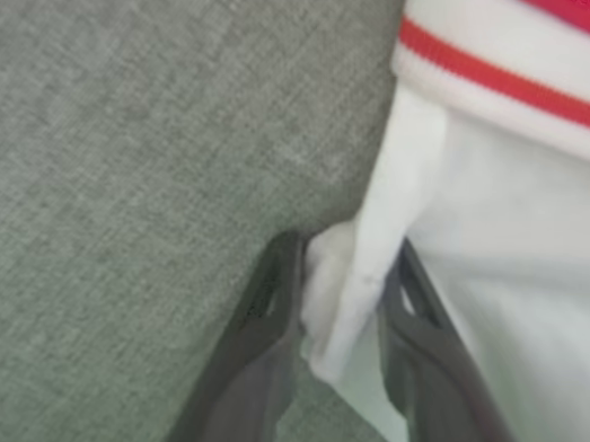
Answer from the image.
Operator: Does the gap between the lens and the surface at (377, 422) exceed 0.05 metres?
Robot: yes
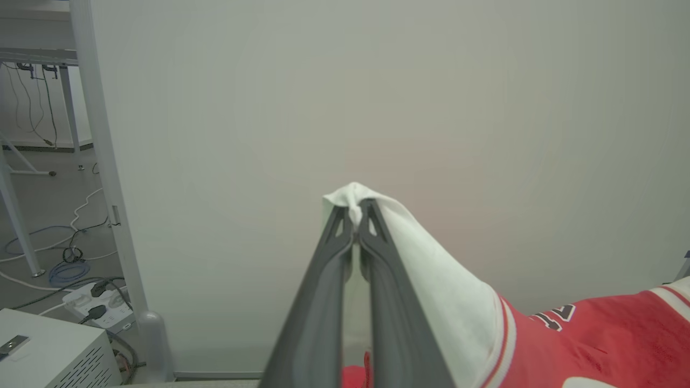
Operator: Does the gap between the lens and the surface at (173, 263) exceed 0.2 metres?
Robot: yes
